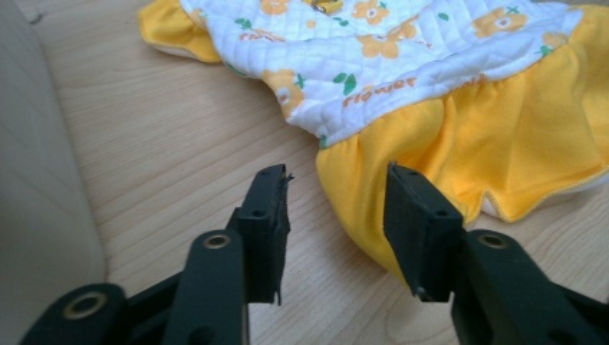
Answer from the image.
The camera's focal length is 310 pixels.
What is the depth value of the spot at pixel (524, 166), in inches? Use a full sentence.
The depth of the spot at pixel (524, 166) is 6.2in.
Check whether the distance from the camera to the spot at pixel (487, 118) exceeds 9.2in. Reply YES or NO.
NO
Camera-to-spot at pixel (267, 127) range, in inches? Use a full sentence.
The z-distance from the camera to the spot at pixel (267, 127) is 7.5in.
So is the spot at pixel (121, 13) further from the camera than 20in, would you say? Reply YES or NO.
NO
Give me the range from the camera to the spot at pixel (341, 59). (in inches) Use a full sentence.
The distance from the camera to the spot at pixel (341, 59) comes out to 6.7in.
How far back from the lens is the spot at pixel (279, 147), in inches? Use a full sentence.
The photo places the spot at pixel (279, 147) at a depth of 7.2in.
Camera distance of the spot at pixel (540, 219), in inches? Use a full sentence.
Relative to the camera, the spot at pixel (540, 219) sits at a depth of 6.2in.
